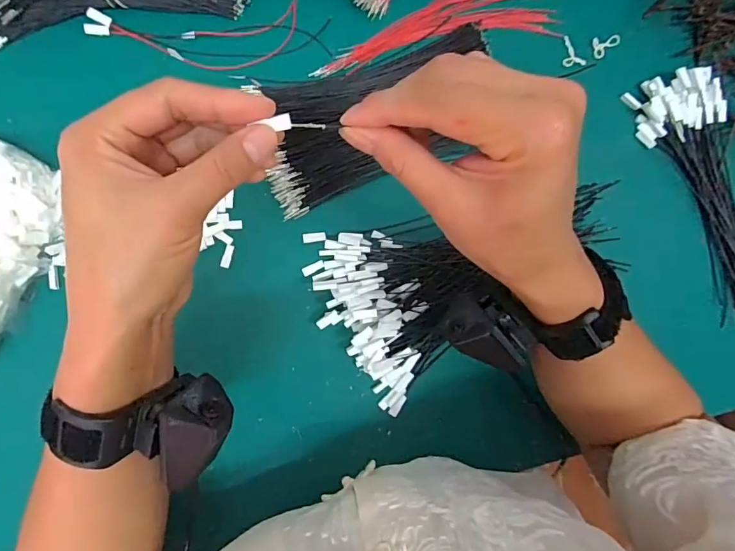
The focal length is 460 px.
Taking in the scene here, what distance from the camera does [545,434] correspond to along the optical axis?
1.184 ft

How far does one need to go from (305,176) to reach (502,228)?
0.229 metres

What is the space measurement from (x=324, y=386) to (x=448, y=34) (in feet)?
1.103

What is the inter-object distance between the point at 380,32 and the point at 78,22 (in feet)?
0.867

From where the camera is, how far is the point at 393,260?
387 mm

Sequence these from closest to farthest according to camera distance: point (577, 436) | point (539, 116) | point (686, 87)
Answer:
1. point (539, 116)
2. point (577, 436)
3. point (686, 87)

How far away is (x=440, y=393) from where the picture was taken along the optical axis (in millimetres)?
385

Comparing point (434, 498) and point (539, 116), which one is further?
point (434, 498)

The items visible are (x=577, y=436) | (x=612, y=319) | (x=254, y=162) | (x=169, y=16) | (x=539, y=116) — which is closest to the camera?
(x=539, y=116)

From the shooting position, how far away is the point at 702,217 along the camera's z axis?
0.452m

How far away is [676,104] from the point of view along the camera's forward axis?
0.437 meters

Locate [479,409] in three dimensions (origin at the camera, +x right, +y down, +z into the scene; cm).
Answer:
(8.8, 10.8, 37.8)

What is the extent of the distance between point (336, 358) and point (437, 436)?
10.5 centimetres

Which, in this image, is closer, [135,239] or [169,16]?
[135,239]

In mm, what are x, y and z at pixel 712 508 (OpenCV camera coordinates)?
(164, 111, 233)

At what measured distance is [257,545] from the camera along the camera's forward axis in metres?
0.291

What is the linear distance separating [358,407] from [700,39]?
1.547ft

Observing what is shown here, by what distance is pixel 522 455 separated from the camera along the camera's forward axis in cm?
36.8

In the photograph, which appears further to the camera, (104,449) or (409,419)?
(409,419)

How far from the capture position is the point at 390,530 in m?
0.261

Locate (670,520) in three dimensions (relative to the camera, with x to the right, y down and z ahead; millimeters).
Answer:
(159, 130, 257)

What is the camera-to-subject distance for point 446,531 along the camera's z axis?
263 millimetres

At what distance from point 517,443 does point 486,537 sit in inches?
4.69
